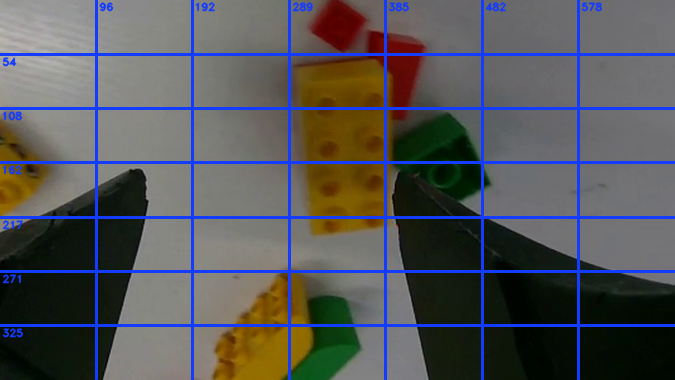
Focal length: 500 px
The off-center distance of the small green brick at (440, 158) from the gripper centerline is 7 cm right.
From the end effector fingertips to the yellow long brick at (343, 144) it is 4 cm.
